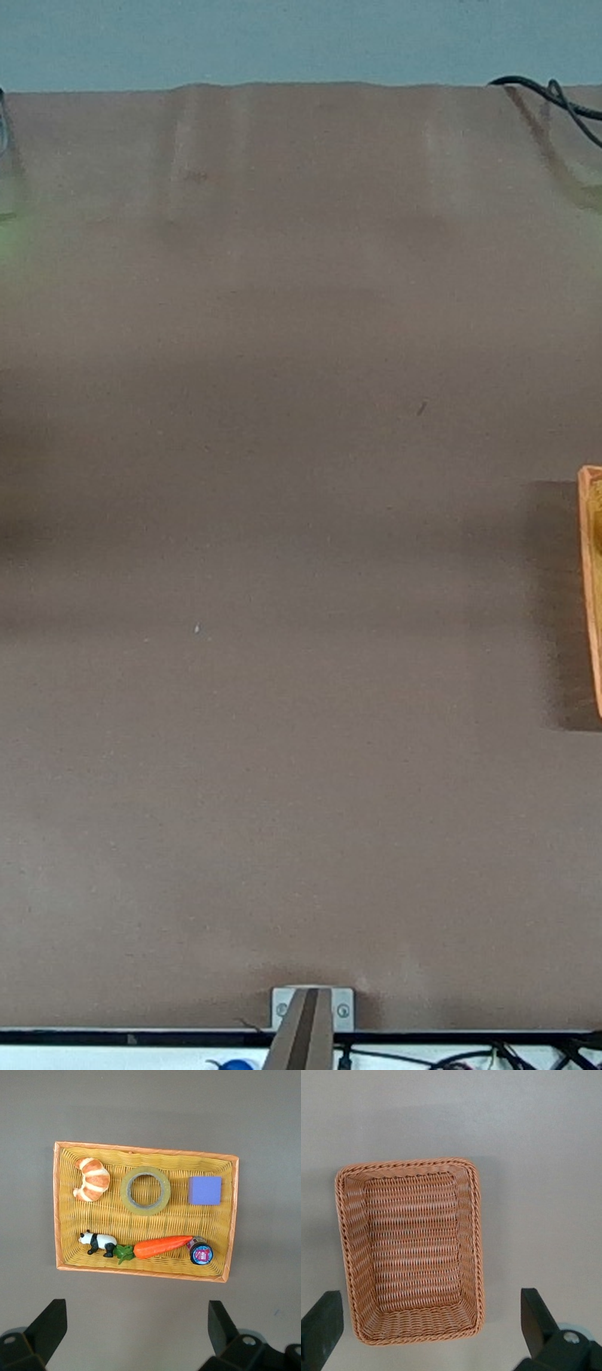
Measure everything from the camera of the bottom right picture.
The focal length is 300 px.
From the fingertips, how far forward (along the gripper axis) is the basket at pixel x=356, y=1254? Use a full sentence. Looking down the gripper's axis, the fingertips are behind the basket at pixel x=356, y=1254 by 14.5 in.
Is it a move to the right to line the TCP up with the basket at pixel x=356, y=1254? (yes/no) no
